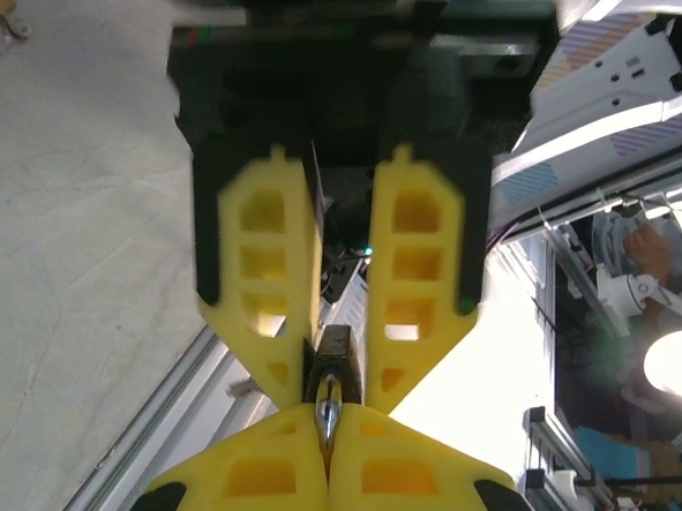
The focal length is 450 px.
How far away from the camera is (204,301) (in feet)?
0.340

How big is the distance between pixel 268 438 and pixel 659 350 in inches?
38.39

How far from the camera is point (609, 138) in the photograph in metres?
0.658

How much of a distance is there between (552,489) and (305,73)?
2.485ft

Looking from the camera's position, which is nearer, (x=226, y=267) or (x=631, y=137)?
(x=226, y=267)

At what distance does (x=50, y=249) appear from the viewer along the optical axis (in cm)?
30.0

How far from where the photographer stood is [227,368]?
0.370m

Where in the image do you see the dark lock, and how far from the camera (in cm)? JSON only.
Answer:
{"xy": [336, 348], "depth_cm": 10.6}

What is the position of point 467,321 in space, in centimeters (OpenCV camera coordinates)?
(2.8, 1.5, 10.1)

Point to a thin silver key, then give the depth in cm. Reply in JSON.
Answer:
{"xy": [327, 423], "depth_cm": 7.9}

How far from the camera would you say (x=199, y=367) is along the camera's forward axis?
35.2 centimetres

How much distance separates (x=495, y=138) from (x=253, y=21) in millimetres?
71

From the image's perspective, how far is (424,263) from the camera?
0.345 feet

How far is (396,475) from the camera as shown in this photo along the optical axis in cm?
7.0

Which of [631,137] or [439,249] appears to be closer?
[439,249]

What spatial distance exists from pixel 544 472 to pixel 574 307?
0.746m

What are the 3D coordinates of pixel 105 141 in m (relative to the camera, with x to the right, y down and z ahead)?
(-0.190, -0.092, 0.358)

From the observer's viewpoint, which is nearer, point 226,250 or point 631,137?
point 226,250

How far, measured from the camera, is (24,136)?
1.024 ft
